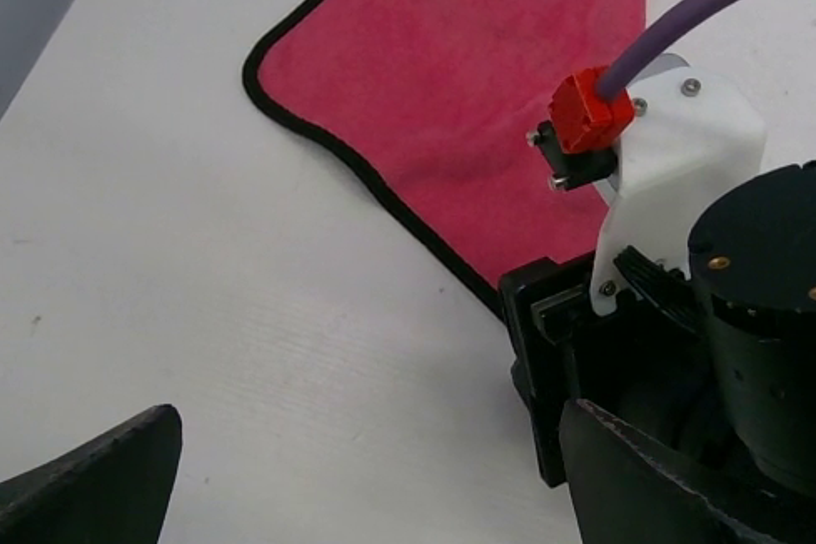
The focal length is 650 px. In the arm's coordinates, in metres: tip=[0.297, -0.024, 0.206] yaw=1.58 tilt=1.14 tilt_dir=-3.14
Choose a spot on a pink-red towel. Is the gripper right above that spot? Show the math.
Pink-red towel: pixel (421, 62)
Going straight down, the gripper lands at: (386, 464)
Error right in the picture ~ 0.020 m
Error up in the picture ~ 0.240 m
Picture right, in the arm's axes = (cos(yaw), sin(yaw)) = (cos(1.58), sin(1.58)) = (-0.009, 1.000)
Picture up, in the arm's axes = (-sin(yaw), cos(yaw)) = (-1.000, -0.009)
Move = error right * picture right + error up * picture up = 0.020 * (-0.009, 1.000) + 0.240 * (-1.000, -0.009) = (-0.240, 0.018) m
Goal = tip + move = (0.297, -0.024) + (-0.240, 0.018) = (0.057, -0.006) m
Length of the move = sqrt((-0.240)**2 + 0.018**2) = 0.241 m
Lined up (within 0.02 m)? 0.241 >= 0.02, so no
